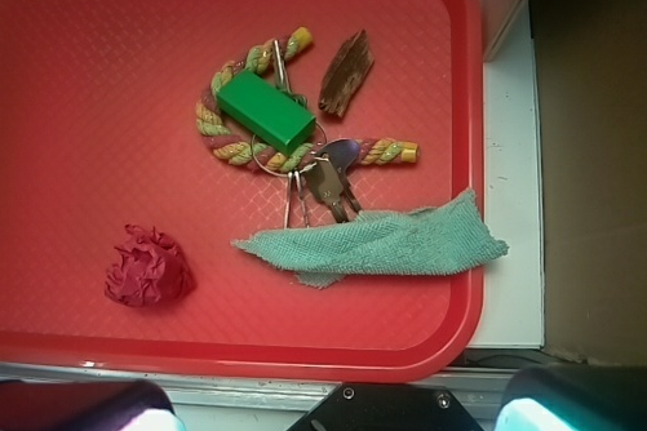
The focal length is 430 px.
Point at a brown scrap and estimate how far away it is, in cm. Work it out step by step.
Location: (346, 70)
Endpoints: (330, 63), (364, 83)
Size in pixels = sqrt((364 - 330)^2 + (83 - 63)^2) = 39 px
Actual size: about 2.6 cm
Depth = focal length * actual size / size in pixels = 430 * 2.6 / 39 = 28.7 cm
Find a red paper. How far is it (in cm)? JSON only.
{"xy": [147, 266], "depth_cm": 25.5}
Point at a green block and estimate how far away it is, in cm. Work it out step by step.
Location: (265, 112)
Endpoints: (227, 84), (307, 139)
Size in pixels = sqrt((307 - 227)^2 + (139 - 84)^2) = 97 px
Actual size: about 6.4 cm
Depth = focal length * actual size / size in pixels = 430 * 6.4 / 97 = 28.4 cm
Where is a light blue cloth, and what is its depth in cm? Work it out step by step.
Location: (380, 241)
Endpoints: (364, 212), (376, 275)
Size in pixels = sqrt((376 - 364)^2 + (275 - 212)^2) = 64 px
Actual size: about 4.2 cm
Depth = focal length * actual size / size in pixels = 430 * 4.2 / 64 = 28.2 cm
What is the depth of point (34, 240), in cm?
29.3
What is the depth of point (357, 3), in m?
0.299
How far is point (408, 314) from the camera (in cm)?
28.0
